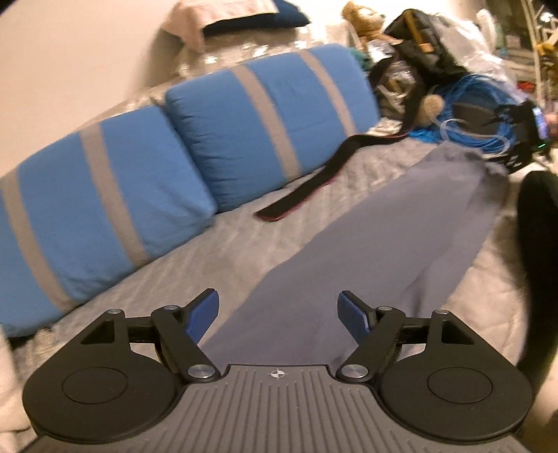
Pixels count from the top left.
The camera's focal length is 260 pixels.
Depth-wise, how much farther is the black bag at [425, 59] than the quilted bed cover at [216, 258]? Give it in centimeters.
15.2

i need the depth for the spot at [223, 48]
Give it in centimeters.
57.7

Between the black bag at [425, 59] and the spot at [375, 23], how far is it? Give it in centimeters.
39.9

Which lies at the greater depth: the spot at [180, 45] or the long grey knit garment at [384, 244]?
spot at [180, 45]

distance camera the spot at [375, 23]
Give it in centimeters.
79.2

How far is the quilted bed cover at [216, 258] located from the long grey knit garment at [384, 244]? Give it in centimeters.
28.2

